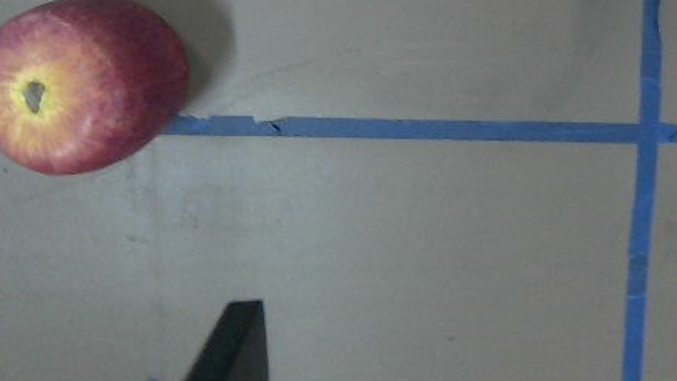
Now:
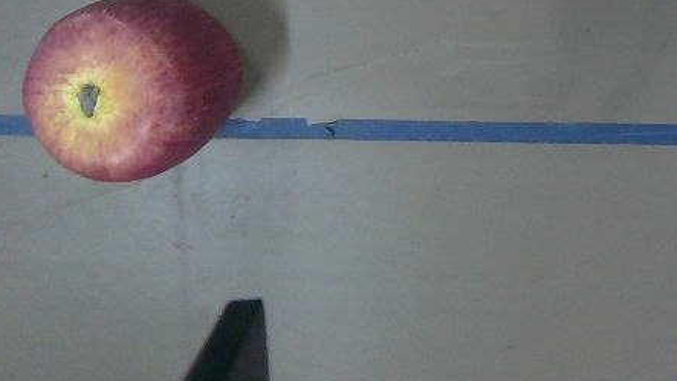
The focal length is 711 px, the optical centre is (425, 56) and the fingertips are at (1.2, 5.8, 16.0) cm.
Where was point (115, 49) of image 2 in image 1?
[58, 48]
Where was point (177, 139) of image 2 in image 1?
[117, 135]
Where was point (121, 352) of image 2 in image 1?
[80, 343]
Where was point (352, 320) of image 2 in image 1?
[300, 312]
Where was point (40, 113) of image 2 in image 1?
out of view
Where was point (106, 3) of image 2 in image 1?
[54, 4]
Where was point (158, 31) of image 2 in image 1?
[99, 31]
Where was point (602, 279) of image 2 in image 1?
[540, 272]
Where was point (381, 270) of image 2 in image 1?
[327, 263]
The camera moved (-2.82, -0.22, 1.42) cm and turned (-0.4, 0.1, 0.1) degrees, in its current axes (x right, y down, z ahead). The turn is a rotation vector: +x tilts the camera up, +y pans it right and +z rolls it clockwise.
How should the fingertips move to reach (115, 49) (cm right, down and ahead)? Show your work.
Match in image 1: (58, 48)
Lens distortion: small
Corrected for the turn = (58, 48) rotated by (0.4, -0.1, -0.1) degrees = (56, 44)
Parallax in x = 56 - 115 = -59 px
Pixels from centre = 56 - 425 = -369 px
Depth = (focal length · move right - pixels from centre · move ahead) / parallax = (711 · (-2.82) - (-369) · 1.42) / (-59) = (-2005.02 - (-523.98)) / (-59) = -1481.04 / (-59) = 25.1 cm
Right of the camera = (x - centre x) · depth / focal length = (115 - 425) · 25.1 / 711 = -10.9 cm
Down from the camera = (y - centre y) · depth / focal length = (49 - 56) · 25.1 / 711 = -0.2 cm
Offset = (right, down, depth) - fingertips = (-10.9, -0.2, 25.1) - (1.2, 5.8, 16.0) = (-12.1, -6.0, 9.1) cm
Between the fingers? no
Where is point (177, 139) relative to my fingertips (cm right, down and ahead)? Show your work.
Match in image 1: (117, 135)
Lens distortion: small
Corrected for the turn = (117, 135) rotated by (0.4, -0.1, -0.1) degrees = (116, 131)
Parallax in x = 116 - 177 = -61 px
Pixels from centre = 116 - 425 = -309 px
Depth = (focal length · move right - pixels from centre · move ahead) / parallax = (711 · (-2.82) - (-309) · 1.42) / (-61) = (-2005.02 - (-438.78)) / (-61) = -1566.24 / (-61) = 25.7 cm
Right of the camera = (x - centre x) · depth / focal length = (177 - 425) · 25.7 / 711 = -9.0 cm
Down from the camera = (y - centre y) · depth / focal length = (139 - 56) · 25.7 / 711 = 3.0 cm
Offset = (right, down, depth) - fingertips = (-9.0, 3.0, 25.7) - (1.2, 5.8, 16.0) = (-10.2, -2.8, 9.7) cm
Between the fingers? no
